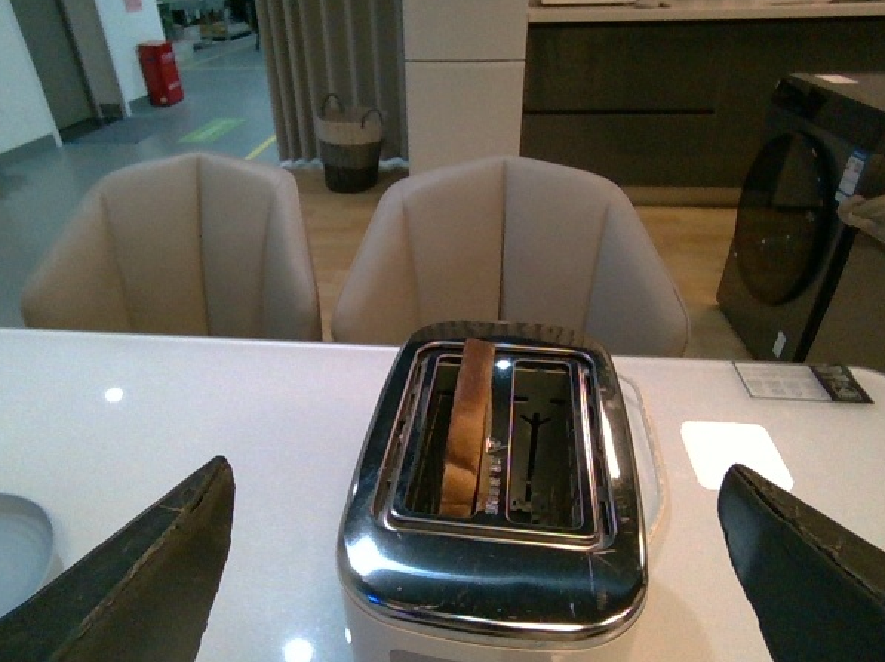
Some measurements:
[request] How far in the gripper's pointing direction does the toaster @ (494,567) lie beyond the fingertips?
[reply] 106 mm
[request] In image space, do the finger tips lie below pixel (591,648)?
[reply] no
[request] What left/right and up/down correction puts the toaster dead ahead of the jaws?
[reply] right: 22 mm, then down: 150 mm
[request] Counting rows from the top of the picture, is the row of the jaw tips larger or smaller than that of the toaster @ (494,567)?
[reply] smaller
